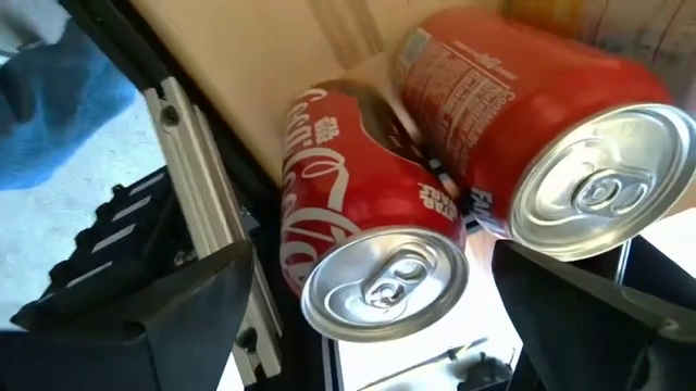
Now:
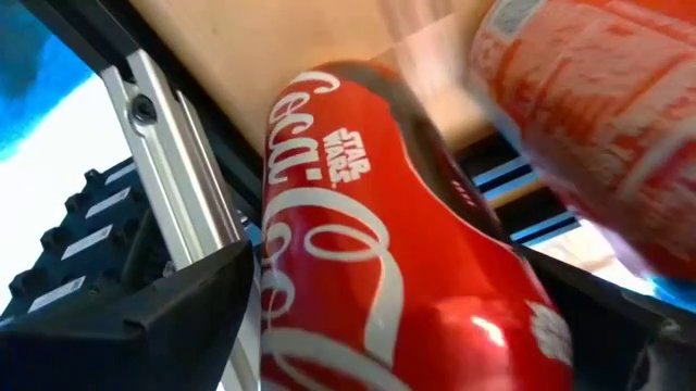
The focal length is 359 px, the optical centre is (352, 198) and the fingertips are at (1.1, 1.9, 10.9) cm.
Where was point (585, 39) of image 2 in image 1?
[439, 63]
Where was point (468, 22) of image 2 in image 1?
[392, 55]
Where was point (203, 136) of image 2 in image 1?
[212, 138]
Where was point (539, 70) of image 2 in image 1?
[420, 82]
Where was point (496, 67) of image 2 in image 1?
[403, 81]
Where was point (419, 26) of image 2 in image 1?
[365, 60]
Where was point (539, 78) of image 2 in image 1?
[420, 87]
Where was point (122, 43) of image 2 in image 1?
[158, 73]
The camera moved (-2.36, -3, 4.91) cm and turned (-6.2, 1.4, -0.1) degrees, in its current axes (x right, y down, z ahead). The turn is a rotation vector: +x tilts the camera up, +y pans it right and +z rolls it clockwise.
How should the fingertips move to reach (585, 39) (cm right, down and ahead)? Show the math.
In image 1: (439, 63)
Lens distortion: small
Corrected for the turn = (439, 63) rotated by (6.2, -1.4, 0.1) degrees = (434, 18)
Parallax in x = 434 - 585 = -151 px
Pixels from centre = 434 - 352 = 82 px
Depth = (focal length · move right - pixels from centre · move ahead) / parallax = (359 · (-2.36) - 82 · 4.91) / (-151) = (-847.24 - 402.62) / (-151) = -1249.86 / (-151) = 8.3 cm
Right of the camera = (x - centre x) · depth / focal length = (585 - 352) · 8.3 / 359 = 5.4 cm
Down from the camera = (y - centre y) · depth / focal length = (39 - 198) · 8.3 / 359 = -3.7 cm
From the fingertips = (right, down, depth) - fingertips = (5.4, -3.7, 8.3) - (1.1, 1.9, 10.9) = (4.3, -5.6, -2.6) cm
If I closed now, would that point be between the fingertips? no
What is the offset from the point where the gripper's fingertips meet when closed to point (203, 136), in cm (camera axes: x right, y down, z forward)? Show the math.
In image 1: (212, 138)
Lens distortion: small
Corrected for the turn = (212, 138) rotated by (6.2, -1.4, 0.1) degrees = (198, 96)
Parallax in y = 96 - 136 = -40 px
Pixels from centre = 96 - 198 = -102 px
Depth = (focal length · move down - pixels from centre · move ahead) / parallax = (359 · (-3) - (-102) · 4.91) / (-40) = (-1077 - (-500.82)) / (-40) = -576.18 / (-40) = 14.4 cm
Right of the camera = (x - centre x) · depth / focal length = (203 - 352) · 14.4 / 359 = -6.0 cm
Down from the camera = (y - centre y) · depth / focal length = (136 - 198) · 14.4 / 359 = -2.5 cm
From the fingertips = (right, down, depth) - fingertips = (-6.0, -2.5, 14.4) - (1.1, 1.9, 10.9) = (-7.1, -4.4, 3.5) cm
If I closed now, would that point be between the fingertips? no
